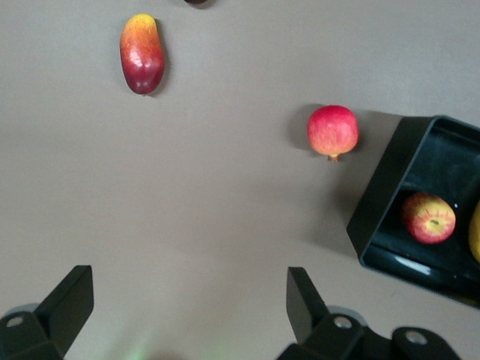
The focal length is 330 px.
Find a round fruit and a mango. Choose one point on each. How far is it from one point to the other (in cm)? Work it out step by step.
Round fruit: at (333, 128), depth ≈ 47.8 cm
Mango: at (142, 57), depth ≈ 49.9 cm
Offset across the image ≈ 30.2 cm
Depth offset = 49.9 - 47.8 = 2.1 cm
Distance = √(offset across the image² + depth offset²) = √(30.2² + 2.1²) = 30.3 cm
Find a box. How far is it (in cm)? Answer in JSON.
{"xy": [431, 155], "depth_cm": 54.2}
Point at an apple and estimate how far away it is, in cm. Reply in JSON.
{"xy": [427, 217], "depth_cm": 49.9}
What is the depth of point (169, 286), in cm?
64.5
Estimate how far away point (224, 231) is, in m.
0.609
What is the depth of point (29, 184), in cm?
62.6
